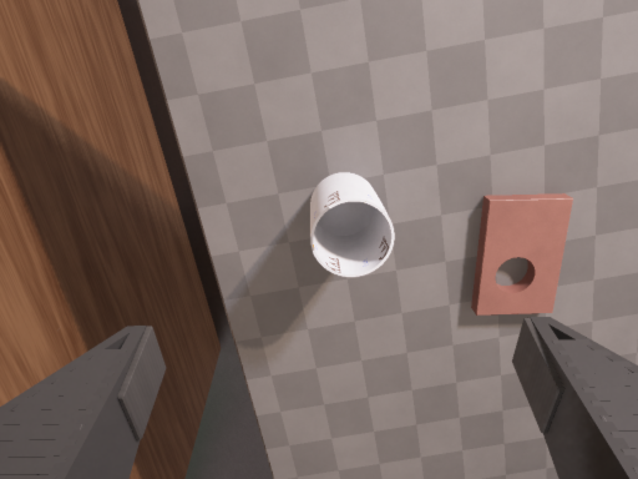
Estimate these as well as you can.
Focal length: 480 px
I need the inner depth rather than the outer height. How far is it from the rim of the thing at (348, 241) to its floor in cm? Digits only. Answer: 7.1
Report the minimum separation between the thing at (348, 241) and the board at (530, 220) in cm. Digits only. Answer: 8.6
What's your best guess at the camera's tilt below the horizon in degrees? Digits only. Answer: 69
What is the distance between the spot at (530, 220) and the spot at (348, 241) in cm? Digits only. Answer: 14.4
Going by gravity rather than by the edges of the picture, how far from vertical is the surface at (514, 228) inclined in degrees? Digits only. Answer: 90
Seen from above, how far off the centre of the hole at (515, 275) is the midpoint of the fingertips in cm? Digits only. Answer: 19.6
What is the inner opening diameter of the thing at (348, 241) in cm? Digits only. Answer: 5.1
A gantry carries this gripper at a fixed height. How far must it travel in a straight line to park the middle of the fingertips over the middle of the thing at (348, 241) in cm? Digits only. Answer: 5.3
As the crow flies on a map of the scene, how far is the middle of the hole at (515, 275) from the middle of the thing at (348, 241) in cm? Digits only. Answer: 15.3
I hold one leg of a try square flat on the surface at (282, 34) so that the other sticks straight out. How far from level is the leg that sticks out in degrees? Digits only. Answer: 90
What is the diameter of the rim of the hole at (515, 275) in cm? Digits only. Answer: 3.3
